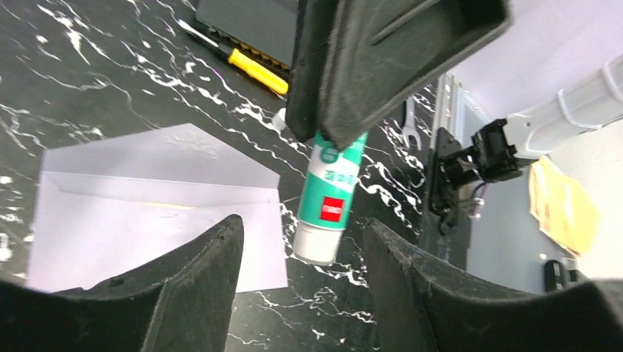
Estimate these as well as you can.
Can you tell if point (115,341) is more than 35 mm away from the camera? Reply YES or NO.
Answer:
YES.
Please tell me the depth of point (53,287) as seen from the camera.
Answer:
Around 240 mm.
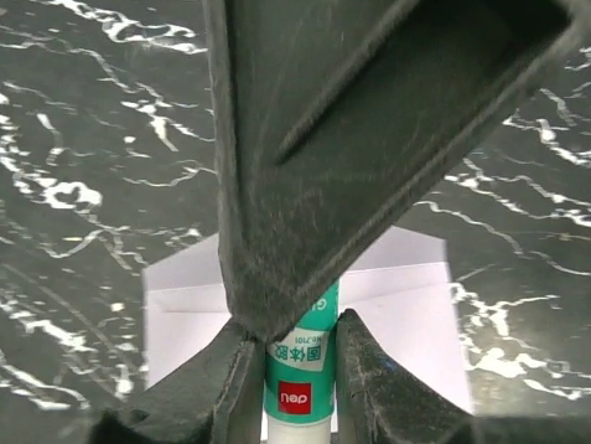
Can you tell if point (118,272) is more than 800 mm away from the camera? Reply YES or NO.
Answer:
NO.
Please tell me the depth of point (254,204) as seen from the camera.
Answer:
Around 101 mm.
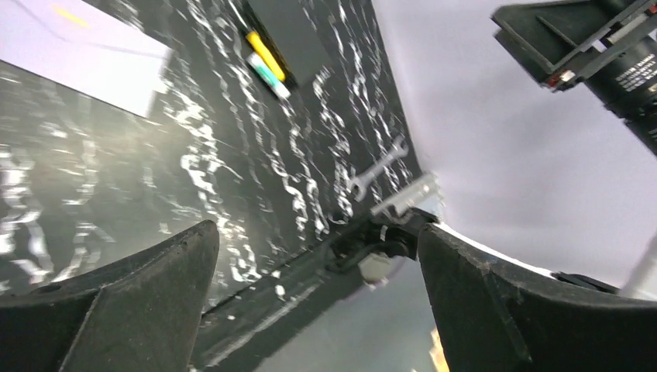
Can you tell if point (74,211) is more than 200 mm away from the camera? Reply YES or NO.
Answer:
YES.
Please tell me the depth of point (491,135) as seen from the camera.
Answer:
Around 728 mm.
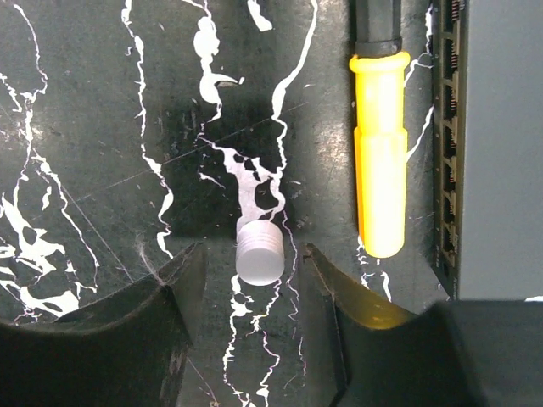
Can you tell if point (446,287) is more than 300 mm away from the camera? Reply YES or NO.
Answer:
NO.
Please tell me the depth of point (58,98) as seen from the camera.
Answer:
Around 133 mm.
